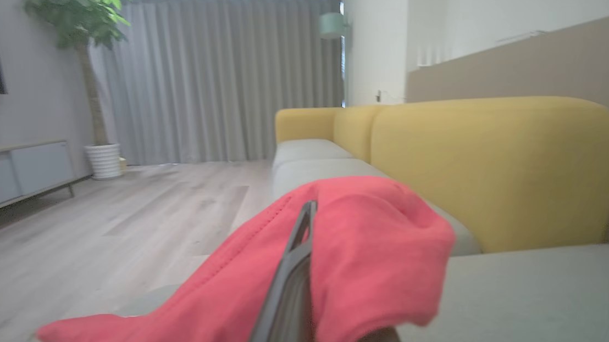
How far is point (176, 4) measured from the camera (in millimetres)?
3471

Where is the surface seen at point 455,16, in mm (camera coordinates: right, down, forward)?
(976, -1000, 1697)

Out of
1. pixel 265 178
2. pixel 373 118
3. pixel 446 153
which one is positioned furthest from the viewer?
pixel 265 178

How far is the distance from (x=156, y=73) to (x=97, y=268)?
10.157 ft

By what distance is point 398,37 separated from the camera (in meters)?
1.943

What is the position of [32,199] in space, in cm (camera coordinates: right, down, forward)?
(-236.2, 24.7, 233.5)

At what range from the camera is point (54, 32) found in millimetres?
2696

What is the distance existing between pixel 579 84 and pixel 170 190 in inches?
107.37

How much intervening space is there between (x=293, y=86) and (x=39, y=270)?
3222mm

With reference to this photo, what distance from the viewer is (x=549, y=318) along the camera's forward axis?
0.312 meters

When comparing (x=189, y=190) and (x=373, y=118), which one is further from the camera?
(x=189, y=190)

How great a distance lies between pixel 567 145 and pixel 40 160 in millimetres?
2964

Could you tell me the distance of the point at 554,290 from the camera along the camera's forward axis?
0.366 meters

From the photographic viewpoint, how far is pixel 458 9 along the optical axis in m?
1.662

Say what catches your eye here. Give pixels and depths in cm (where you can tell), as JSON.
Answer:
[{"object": "potted plant", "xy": [77, 14], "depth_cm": 258.7}, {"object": "red fabric", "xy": [363, 251]}]

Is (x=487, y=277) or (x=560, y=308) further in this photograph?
(x=487, y=277)

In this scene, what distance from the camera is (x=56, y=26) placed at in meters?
2.570

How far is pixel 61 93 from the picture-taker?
2.745m
